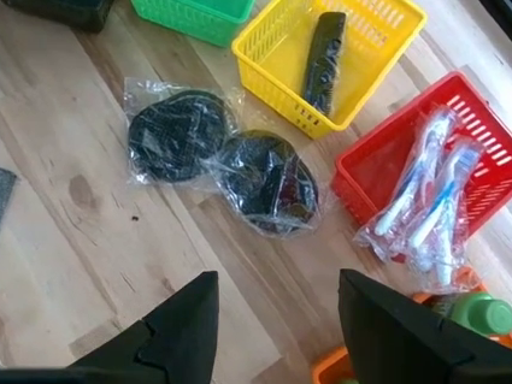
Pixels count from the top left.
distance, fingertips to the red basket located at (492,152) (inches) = 13
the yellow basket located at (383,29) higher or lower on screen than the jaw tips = higher
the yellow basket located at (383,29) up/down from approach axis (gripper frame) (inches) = up by 4
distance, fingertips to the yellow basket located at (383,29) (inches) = 14
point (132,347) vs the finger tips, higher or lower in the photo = lower
